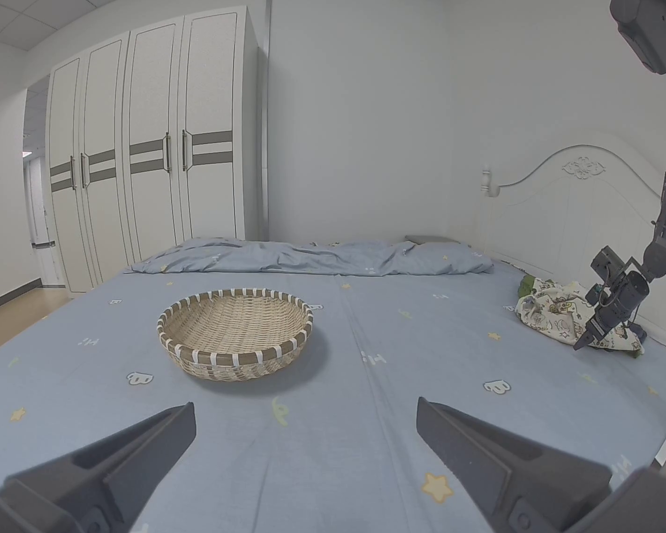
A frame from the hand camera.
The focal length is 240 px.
Question: Quick check: how far is the surface at <444, 318> from the surface at <211, 228> in inches? A rough figure will do.
Answer: It's about 51 inches.

Question: Which of the two, the surface at <94, 298> or the surface at <211, 228>, is further from the camera?
Answer: the surface at <211, 228>

Question: Range to the surface at <380, 125> in inches? A rough figure will do.
Answer: 70 inches.

Question: Range to the surface at <454, 246> in inches? A rough figure will do.
Answer: About 47 inches from the camera.

Question: I want to know how far the surface at <105, 366> is from the camera. Report lengths in inches. A rough figure will do.
Answer: 12 inches, roughly.

Question: Give me the depth of the surface at <198, 459>. Report lengths in inches. A rough figure will do.
Answer: Approximately 8 inches.

Question: Where along the depth axis is the surface at <444, 318>, counting from the camera in inches? A rough figure will do.
Answer: Around 24 inches.

